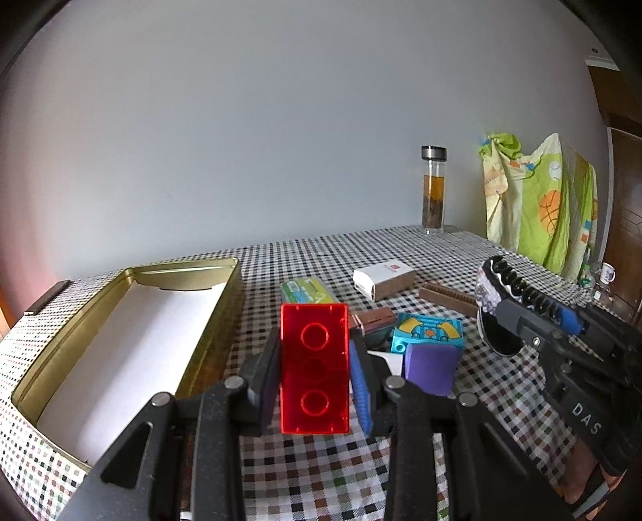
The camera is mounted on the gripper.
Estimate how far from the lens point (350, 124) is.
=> roughly 46.0 cm
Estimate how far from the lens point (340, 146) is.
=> roughly 47.5 cm
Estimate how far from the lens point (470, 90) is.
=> roughly 46.6 cm
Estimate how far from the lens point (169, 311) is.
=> roughly 27.0 cm
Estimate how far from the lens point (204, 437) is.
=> roughly 5.0 cm
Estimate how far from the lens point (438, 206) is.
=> roughly 51.2 cm
